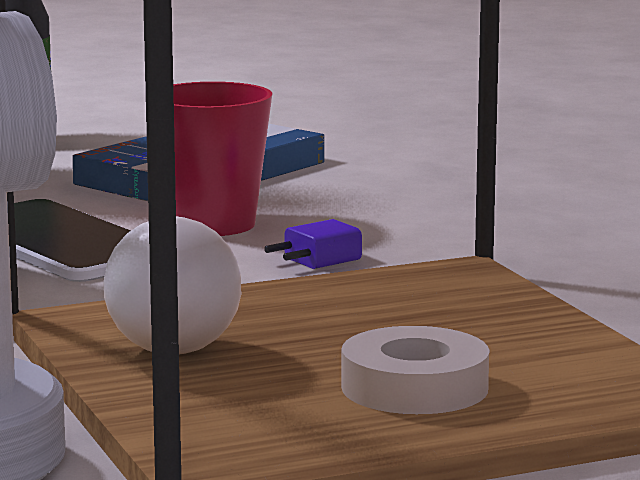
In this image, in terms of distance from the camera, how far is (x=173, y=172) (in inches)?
30.14

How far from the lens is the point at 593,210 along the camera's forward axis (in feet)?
4.210

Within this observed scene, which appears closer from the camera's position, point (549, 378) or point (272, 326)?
point (549, 378)

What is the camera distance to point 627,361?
968 millimetres

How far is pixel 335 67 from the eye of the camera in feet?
5.697

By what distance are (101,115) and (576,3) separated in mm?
683

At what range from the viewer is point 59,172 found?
4.525ft

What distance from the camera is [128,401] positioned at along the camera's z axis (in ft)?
3.004

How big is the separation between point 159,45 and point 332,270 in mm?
423

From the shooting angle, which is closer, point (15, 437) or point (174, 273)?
point (174, 273)

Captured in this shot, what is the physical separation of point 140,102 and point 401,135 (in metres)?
0.234

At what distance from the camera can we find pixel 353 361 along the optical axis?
911 mm

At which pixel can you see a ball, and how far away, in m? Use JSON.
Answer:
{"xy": [196, 281], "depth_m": 0.943}

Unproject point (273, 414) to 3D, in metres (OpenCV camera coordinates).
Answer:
(-0.021, 0.078, 0.900)

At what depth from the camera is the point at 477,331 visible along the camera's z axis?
101.1cm

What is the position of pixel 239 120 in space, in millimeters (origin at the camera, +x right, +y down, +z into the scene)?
(-48, -71, 1200)

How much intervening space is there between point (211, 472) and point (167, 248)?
0.114m

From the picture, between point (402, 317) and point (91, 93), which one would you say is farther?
point (91, 93)

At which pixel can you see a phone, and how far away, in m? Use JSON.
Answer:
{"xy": [64, 239], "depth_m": 1.189}
